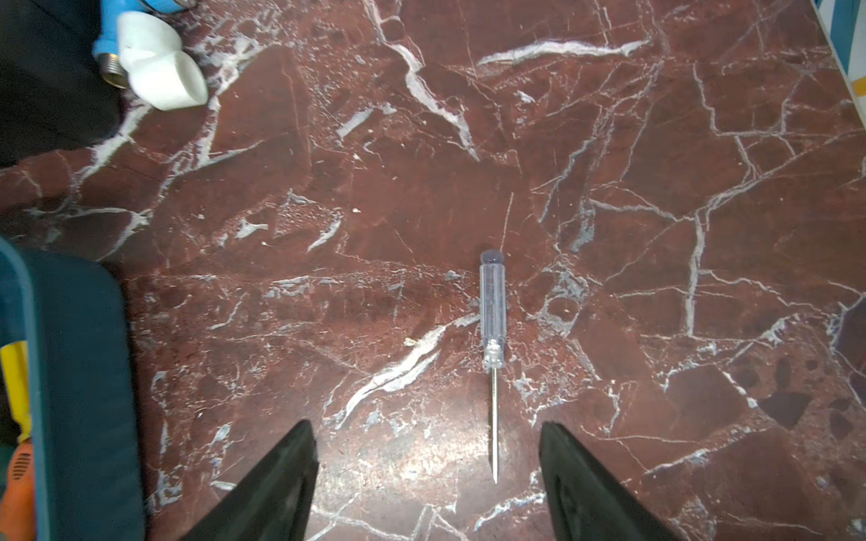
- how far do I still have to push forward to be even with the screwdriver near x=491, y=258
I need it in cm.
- Approximately 13.0 centimetres
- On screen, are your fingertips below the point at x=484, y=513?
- No
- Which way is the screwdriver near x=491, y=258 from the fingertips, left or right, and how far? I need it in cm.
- Right by 4.5 centimetres
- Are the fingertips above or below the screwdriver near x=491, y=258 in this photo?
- Below
